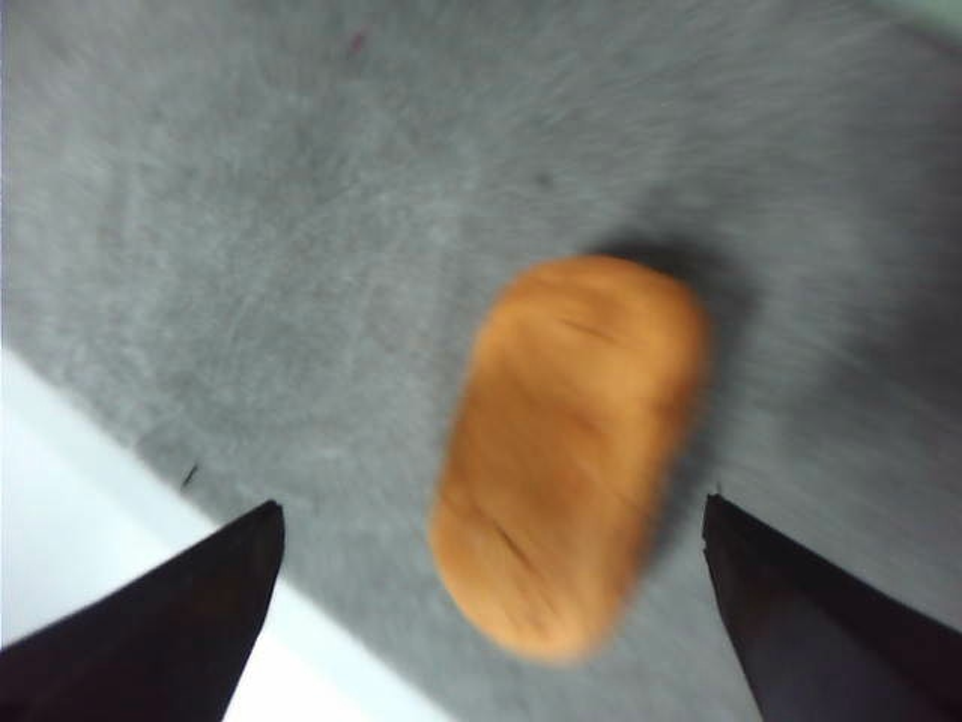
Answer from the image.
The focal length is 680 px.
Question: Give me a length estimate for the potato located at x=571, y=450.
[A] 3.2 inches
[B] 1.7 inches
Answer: A

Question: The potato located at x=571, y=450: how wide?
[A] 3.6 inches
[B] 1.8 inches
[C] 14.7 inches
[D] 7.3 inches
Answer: B

